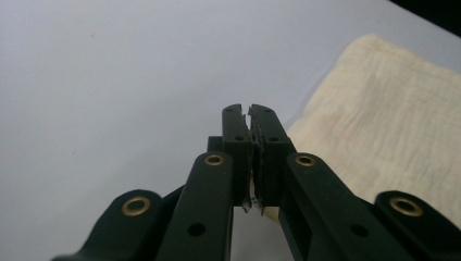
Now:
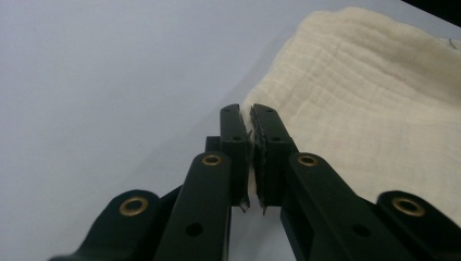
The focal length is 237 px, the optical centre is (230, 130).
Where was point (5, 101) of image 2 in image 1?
[172, 57]
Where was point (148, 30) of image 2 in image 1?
[254, 30]
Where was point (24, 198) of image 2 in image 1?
[184, 108]
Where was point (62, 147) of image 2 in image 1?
[203, 86]
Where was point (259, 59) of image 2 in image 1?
[329, 58]
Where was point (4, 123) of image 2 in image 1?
[172, 68]
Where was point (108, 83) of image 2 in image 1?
[229, 57]
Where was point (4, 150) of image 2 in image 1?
[173, 82]
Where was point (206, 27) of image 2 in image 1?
[293, 33]
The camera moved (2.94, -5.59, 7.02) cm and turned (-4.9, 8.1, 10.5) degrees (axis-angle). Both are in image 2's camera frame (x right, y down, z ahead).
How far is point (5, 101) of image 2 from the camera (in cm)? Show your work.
In image 1: (172, 57)
Lens distortion: small
Without the rotation = (172, 57) rotated by (4.9, -8.1, -10.5) degrees = (117, 46)
Disparity in x = 117 - 5 = 112 px
Pixels from centre = 117 - 230 = -113 px
Depth = (focal length × move right - pixels from centre × move ahead) / disparity = (237 × 2.94 - (-113) × 7.02) / 112 = (696.78 - (-793.26)) / 112 = 1490.04 / 112 = 13.3 cm
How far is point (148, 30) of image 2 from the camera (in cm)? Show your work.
In image 1: (254, 30)
Lens distortion: small
Without the rotation = (254, 30) rotated by (4.9, -8.1, -10.5) degrees = (200, 5)
Disparity in x = 200 - 148 = 52 px
Pixels from centre = 200 - 230 = -30 px
Depth = (focal length × move right - pixels from centre × move ahead) / disparity = (237 × 2.94 - (-30) × 7.02) / 52 = (696.78 - (-210.6)) / 52 = 907.38 / 52 = 17.4 cm
